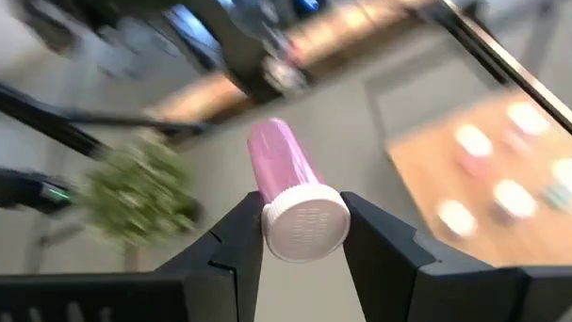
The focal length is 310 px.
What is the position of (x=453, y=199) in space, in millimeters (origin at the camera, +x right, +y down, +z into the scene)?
(212, 48, 392)

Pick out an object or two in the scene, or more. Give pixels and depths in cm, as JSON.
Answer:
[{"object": "white cap", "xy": [307, 223], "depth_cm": 9.0}]

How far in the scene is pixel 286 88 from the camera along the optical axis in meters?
0.630

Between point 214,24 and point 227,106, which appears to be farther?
point 227,106

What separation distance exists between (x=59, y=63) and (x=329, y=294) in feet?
13.103

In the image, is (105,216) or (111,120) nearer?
(105,216)

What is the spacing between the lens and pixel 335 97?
602mm

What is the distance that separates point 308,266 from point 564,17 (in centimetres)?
58.1

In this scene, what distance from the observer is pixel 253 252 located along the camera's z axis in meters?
0.081

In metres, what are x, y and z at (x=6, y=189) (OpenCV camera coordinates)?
(-0.631, 0.065, 0.672)

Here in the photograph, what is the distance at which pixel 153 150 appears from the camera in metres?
0.476

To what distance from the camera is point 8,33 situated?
2982 millimetres

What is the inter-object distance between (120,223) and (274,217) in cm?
43.1

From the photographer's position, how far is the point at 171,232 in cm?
45.5

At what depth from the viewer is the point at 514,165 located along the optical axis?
0.382 meters

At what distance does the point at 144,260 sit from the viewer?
606 millimetres

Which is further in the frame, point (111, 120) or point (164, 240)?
point (111, 120)

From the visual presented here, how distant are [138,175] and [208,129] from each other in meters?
0.278
